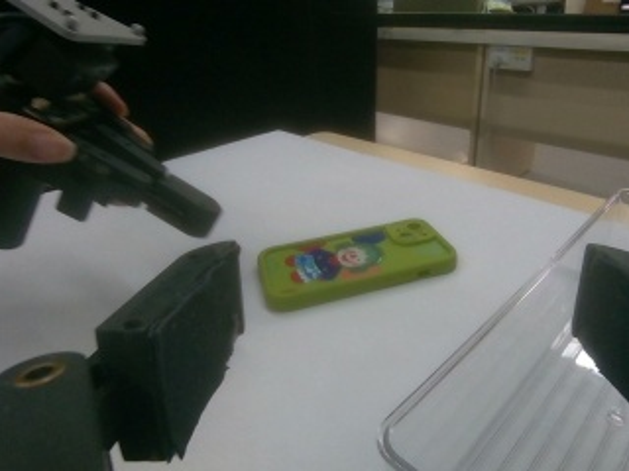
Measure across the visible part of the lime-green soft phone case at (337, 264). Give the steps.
Actual size ≈ 15.2 cm
Edges: (261, 283), (444, 239)
Size in the image = √((444 − 261)² + (283 − 239)²) = 188 px
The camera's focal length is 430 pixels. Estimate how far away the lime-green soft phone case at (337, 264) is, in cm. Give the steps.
Distance from the camera = focal length × actual size / size in the image = 430 × 15.2 / 188 = 34.8 cm
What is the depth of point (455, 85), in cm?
181.5
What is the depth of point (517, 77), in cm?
163.4
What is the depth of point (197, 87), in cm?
116.0
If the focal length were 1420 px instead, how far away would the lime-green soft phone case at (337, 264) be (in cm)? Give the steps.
Distance from the camera = focal length × actual size / size in the image = 1420 × 15.2 / 188 = 114.8 cm
